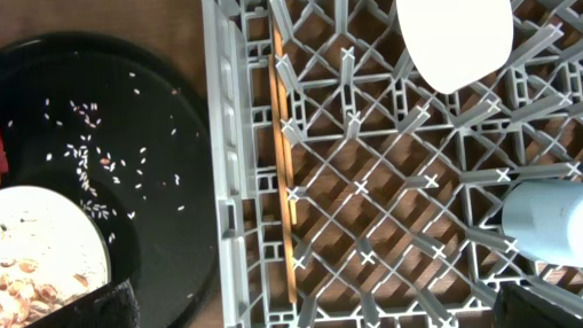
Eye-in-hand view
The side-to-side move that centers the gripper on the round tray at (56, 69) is 28.2 centimeters left.
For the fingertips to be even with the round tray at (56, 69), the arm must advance 34.0 centimeters.
